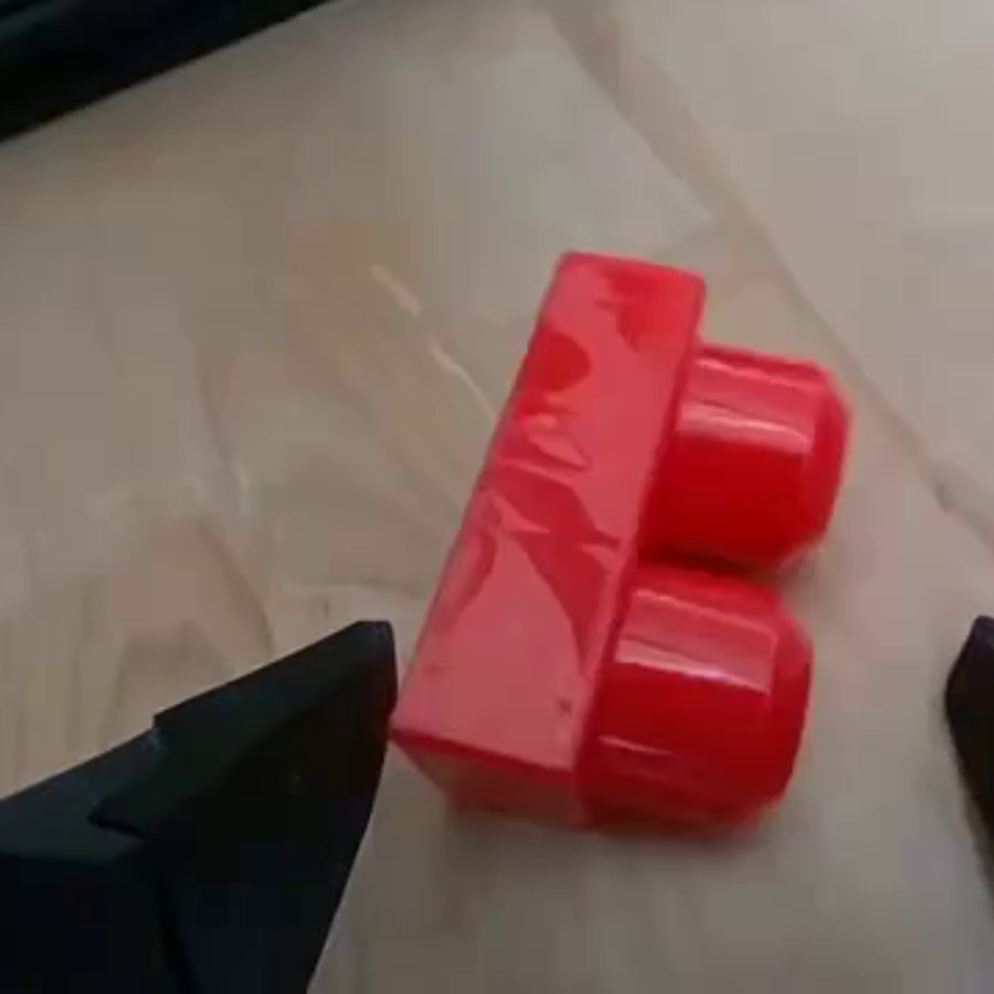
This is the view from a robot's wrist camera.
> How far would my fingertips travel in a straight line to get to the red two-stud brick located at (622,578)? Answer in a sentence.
The gap between the jaw tips and the red two-stud brick located at (622,578) is about 1.8 cm.
